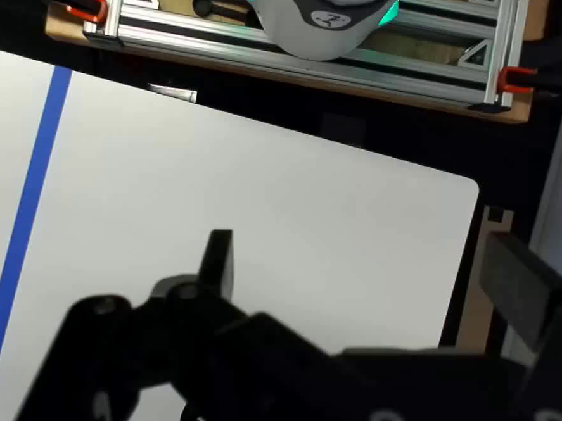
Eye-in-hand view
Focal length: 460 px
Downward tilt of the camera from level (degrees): 81
